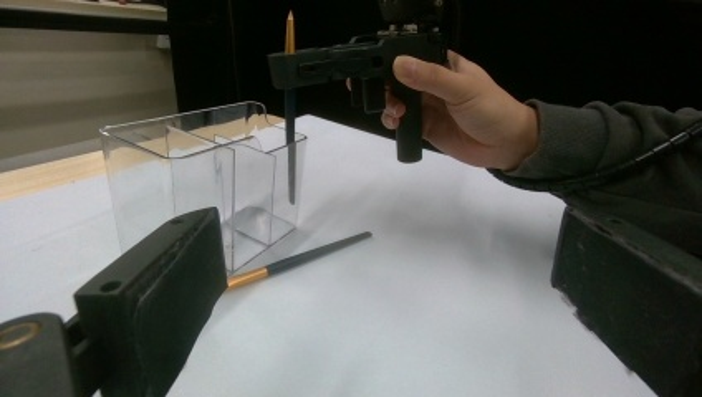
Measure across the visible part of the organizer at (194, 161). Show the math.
Real size ≈ 13.2 cm
Edge pixels: (113, 209), (302, 176)
Apparent size = √((302 - 113)² + (209 - 176)²) = 192 px
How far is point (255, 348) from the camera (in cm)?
20.9
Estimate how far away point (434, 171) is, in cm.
50.3
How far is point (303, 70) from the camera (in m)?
0.26
